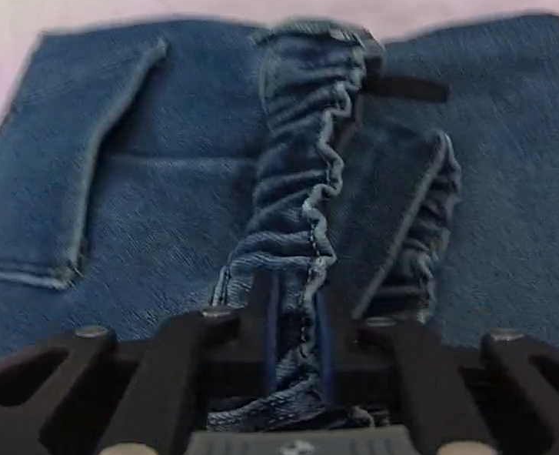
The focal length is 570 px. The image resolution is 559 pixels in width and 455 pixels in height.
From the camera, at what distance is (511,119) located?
0.245 metres

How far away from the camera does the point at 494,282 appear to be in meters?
0.201

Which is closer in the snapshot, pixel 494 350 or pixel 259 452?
pixel 259 452

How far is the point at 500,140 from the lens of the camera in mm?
243

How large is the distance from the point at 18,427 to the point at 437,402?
54 mm

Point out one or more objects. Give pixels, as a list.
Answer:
- pants (168,177)

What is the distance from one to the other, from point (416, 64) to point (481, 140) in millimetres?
48

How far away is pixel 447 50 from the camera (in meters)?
0.259

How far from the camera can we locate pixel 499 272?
0.669 ft

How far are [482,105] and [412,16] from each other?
9.1 centimetres

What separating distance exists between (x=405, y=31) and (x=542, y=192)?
13.3 centimetres

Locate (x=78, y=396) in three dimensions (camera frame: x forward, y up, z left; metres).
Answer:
(0.076, -0.025, 0.029)

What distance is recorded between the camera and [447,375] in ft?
0.262

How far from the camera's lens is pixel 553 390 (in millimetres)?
71

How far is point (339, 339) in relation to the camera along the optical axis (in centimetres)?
10.3

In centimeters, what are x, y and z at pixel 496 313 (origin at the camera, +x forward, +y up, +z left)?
(19.5, -3.3, -7.8)
